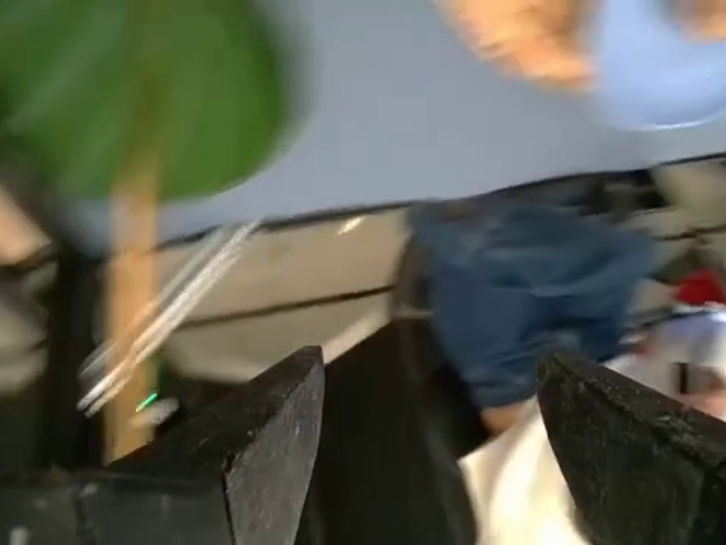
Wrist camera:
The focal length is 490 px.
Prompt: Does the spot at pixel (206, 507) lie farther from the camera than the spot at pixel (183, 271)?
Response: No

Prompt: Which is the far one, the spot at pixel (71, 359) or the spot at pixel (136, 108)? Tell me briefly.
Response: The spot at pixel (71, 359).

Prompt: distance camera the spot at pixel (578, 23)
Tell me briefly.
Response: Somewhere near 254mm.

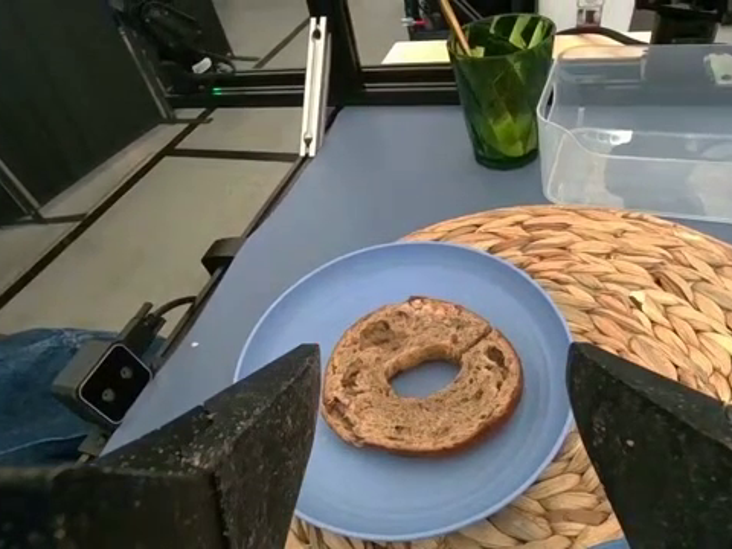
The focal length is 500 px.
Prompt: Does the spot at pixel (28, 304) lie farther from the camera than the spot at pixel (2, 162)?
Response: No

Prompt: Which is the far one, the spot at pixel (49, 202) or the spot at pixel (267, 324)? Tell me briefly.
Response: The spot at pixel (49, 202).

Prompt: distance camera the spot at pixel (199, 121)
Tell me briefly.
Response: Somewhere near 2690mm.

